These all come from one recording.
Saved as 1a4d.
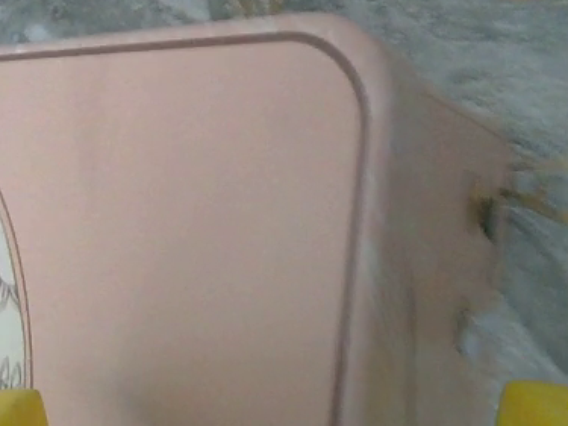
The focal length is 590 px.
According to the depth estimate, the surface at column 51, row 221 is 0.113 metres from the camera.
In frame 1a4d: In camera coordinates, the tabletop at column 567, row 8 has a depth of 0.142 metres.
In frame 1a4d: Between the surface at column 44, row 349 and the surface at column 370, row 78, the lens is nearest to the surface at column 370, row 78.
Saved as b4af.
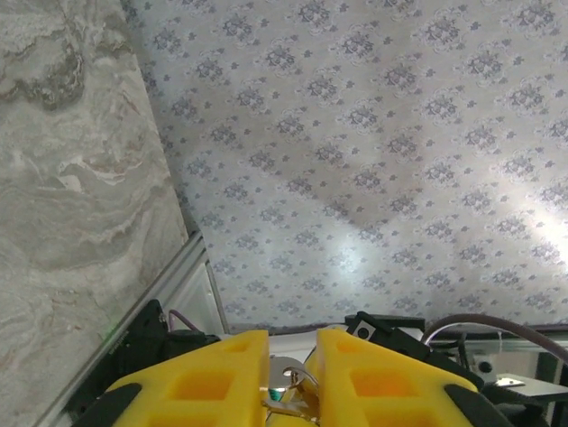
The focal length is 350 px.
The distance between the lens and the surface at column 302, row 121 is 0.624 metres.
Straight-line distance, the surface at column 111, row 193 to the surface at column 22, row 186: 0.138 metres.
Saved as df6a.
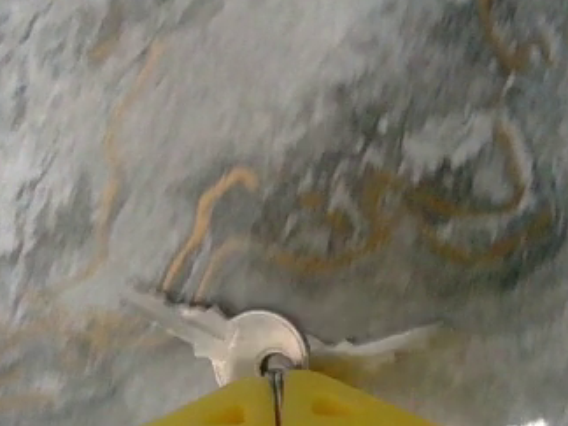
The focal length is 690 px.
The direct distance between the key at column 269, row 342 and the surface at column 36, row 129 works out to 0.047 metres.
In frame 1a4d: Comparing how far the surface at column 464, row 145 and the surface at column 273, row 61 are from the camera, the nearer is the surface at column 273, row 61.
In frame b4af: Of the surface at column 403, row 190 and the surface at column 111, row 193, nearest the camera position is the surface at column 111, row 193.
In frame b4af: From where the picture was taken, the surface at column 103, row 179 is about 0.479 metres away.
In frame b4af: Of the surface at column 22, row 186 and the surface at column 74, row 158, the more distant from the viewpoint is the surface at column 74, row 158.
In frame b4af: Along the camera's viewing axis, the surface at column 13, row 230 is 0.347 metres out.
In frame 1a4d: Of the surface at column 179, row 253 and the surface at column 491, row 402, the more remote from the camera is the surface at column 491, row 402.
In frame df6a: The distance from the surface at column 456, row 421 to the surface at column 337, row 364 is 0.018 metres.
